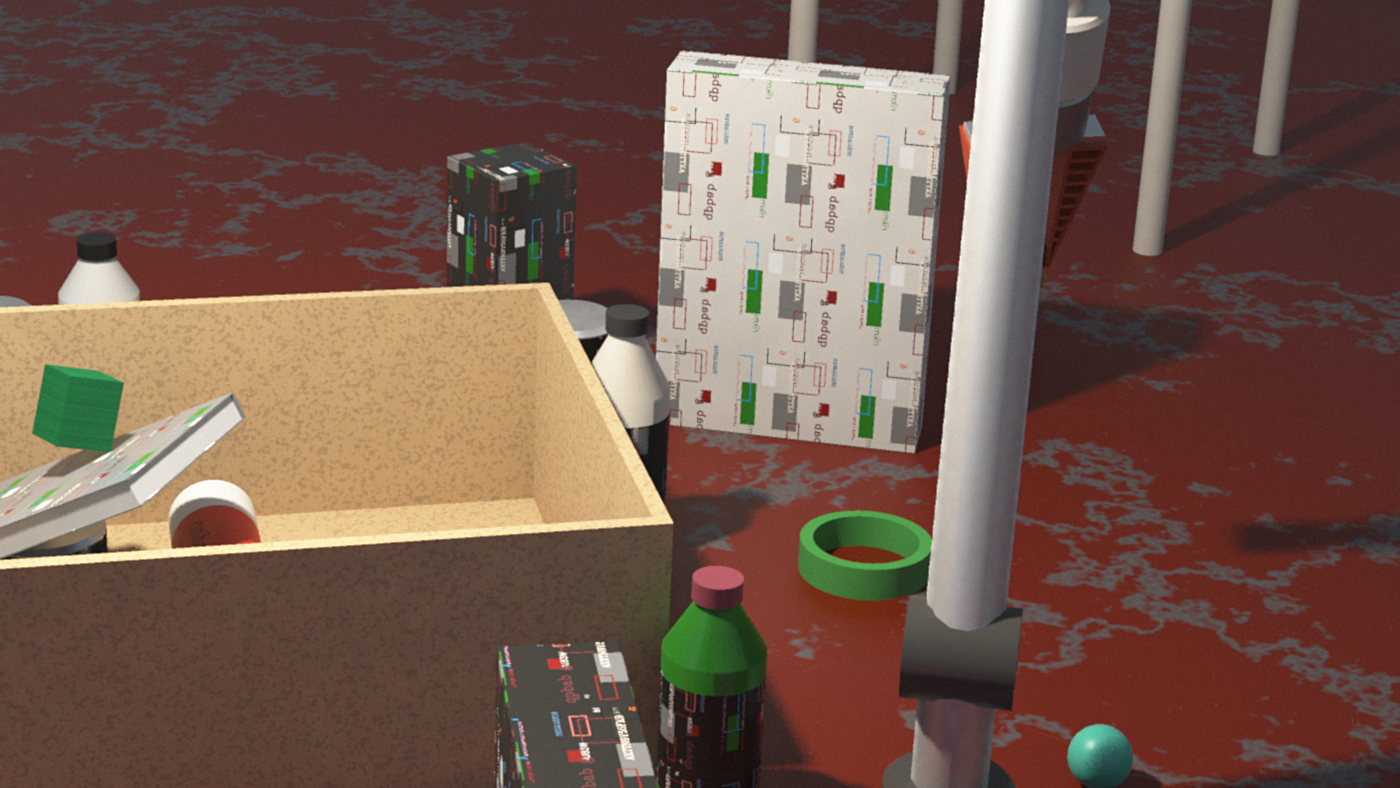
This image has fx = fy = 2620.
1. From the camera's viewpoint, is the box at pixel (799,247) closer in than pixel (1394,246)? Reply YES or NO.
YES
2. Please tell me whether the ball at pixel (1100,756) or pixel (943,188) is farther from the camera.
pixel (943,188)
3. Which is further into the scene, the block at pixel (77,408) or pixel (260,242)?
pixel (260,242)
4. Which of the two, pixel (43,619) or pixel (1342,531), is further from the camera?
pixel (1342,531)
5. Looking at this photo, what's the depth of the bottle at pixel (712,689)?
1.51 m
6. What is the Euclidean distance between the block at pixel (77,408) and the bottle at pixel (712,689)?
0.47 m
7. Of the two, pixel (357,758) and pixel (713,92), which one is farther back?
pixel (713,92)
